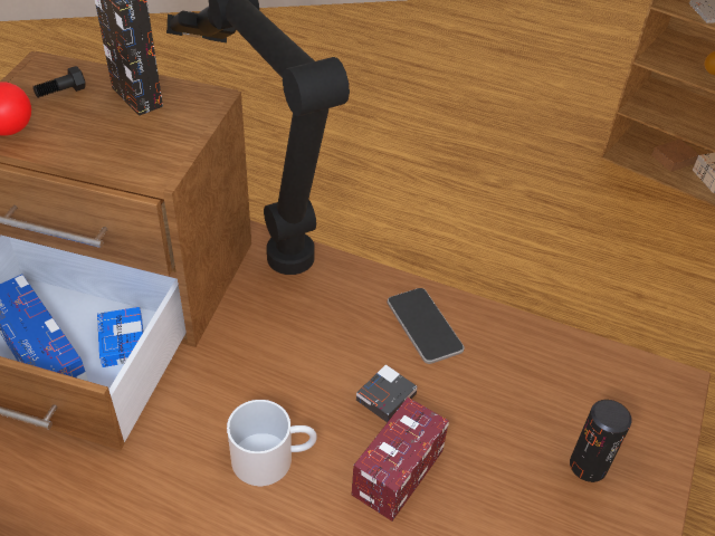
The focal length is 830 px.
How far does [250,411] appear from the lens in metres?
1.181

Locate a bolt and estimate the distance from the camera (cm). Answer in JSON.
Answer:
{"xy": [62, 83], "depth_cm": 123.8}

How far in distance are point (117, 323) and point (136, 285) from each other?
0.224 ft

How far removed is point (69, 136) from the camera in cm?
118.2

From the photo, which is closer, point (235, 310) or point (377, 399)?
point (377, 399)

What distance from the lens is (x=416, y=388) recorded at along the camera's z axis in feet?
4.191

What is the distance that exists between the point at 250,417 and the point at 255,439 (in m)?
0.048

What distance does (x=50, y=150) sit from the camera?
3.802ft

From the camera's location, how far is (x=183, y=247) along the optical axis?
1.188 meters

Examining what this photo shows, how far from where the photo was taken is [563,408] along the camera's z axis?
4.229 ft

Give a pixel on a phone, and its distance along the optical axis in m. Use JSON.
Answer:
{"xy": [425, 325], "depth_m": 1.381}

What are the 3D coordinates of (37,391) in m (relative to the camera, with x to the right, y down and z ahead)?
(-0.442, 0.171, 1.131)

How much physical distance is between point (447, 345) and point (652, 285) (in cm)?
137.8

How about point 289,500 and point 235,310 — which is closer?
point 289,500

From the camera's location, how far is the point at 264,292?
142.8 cm

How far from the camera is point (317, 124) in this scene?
1.159m

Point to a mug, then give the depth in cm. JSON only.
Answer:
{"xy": [263, 434], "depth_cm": 122.5}

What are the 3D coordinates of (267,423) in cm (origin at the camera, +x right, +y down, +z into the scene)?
(-13.1, 22.7, 120.7)

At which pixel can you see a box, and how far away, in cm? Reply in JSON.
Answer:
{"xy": [385, 392], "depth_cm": 126.7}

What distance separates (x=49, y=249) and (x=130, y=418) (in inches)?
12.97
